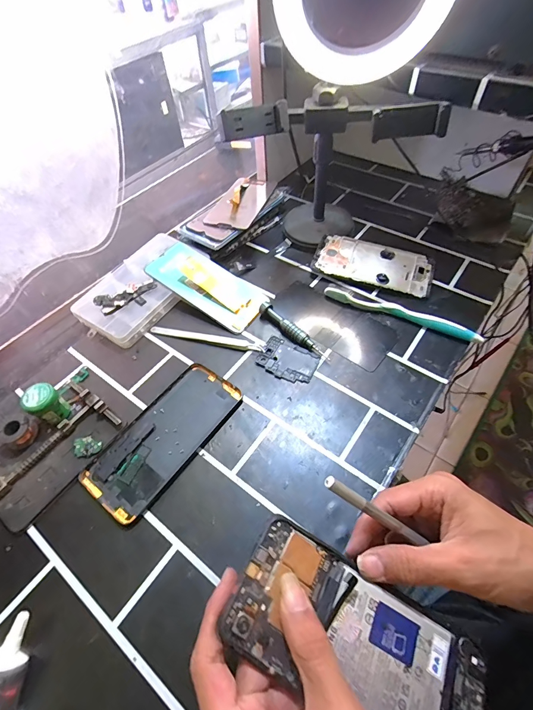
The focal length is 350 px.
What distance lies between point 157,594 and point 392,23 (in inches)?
21.79

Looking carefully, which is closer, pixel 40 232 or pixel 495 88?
pixel 495 88

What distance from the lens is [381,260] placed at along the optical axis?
47.3 cm

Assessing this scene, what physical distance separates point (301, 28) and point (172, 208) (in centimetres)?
29.1

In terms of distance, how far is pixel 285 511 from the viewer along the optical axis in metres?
0.307

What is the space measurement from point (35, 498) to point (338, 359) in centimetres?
32.9

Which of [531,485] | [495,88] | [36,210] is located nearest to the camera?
[495,88]

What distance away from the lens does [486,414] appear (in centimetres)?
120.4

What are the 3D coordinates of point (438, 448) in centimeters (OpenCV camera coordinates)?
(56.2, 30.4, 113.6)

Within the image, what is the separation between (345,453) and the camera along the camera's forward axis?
33.3 centimetres

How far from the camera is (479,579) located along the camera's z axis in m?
0.204

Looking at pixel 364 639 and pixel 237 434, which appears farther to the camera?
pixel 237 434

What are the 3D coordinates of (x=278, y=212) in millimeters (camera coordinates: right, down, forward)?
(20, -228, 558)

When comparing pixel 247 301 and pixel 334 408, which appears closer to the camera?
pixel 334 408

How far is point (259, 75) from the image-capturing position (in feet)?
1.556

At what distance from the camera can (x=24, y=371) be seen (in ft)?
1.357

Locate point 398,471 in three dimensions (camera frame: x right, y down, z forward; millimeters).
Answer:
(121, 107, 319)

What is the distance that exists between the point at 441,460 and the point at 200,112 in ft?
5.681

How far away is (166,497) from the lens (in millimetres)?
318

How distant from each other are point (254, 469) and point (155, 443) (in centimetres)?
10.3

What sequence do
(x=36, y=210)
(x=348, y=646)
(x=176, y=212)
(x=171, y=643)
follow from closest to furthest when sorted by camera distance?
1. (x=348, y=646)
2. (x=171, y=643)
3. (x=36, y=210)
4. (x=176, y=212)

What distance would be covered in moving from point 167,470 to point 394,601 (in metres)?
0.213

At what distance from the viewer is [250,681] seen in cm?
18.8
